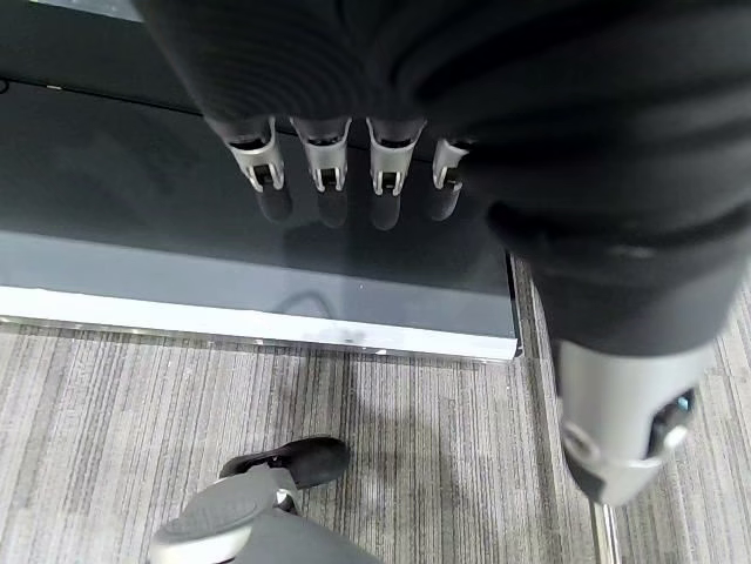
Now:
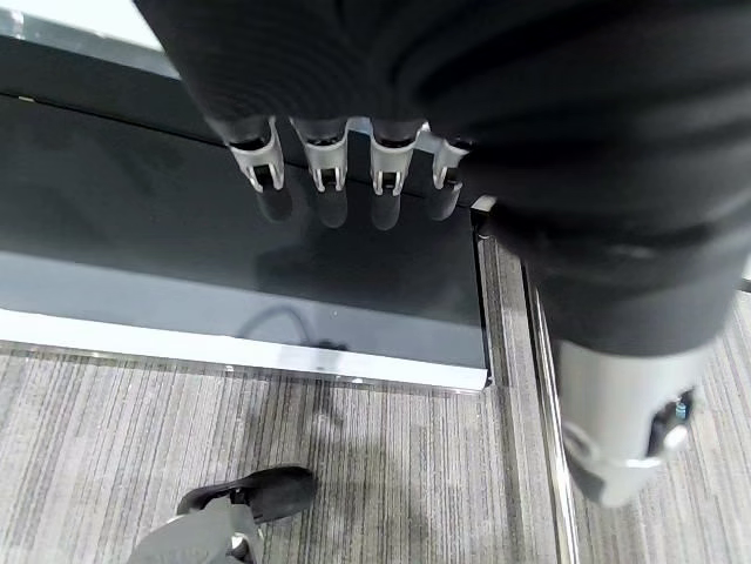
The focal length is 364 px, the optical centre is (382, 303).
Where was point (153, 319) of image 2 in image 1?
[187, 296]
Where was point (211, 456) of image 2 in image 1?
[248, 427]
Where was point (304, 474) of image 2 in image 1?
[337, 444]
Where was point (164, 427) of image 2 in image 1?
[203, 400]
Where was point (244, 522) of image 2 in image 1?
[286, 481]
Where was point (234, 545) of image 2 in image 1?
[279, 500]
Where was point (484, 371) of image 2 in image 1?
[513, 341]
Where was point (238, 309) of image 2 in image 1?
[268, 285]
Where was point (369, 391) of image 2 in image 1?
[396, 365]
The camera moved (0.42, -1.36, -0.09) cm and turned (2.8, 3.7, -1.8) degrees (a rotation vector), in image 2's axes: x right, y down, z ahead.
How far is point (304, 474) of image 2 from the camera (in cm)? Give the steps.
In image 1: (337, 444)
Lens distortion: small
With the camera's turn undone = (337, 444) rotated by (-2.8, -3.7, 1.8) degrees = (307, 465)
Parallax in y = 465 - 474 = -9 px, too small to triangulate
Estimated depth: about 56.8 cm
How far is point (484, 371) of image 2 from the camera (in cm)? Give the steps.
In image 1: (513, 341)
Lens distortion: small
With the camera's turn undone = (513, 341) rotated by (-2.8, -3.7, 1.8) degrees = (486, 362)
Parallax in y = 362 - 371 = -9 px, too small to triangulate
Estimated depth: about 55.4 cm
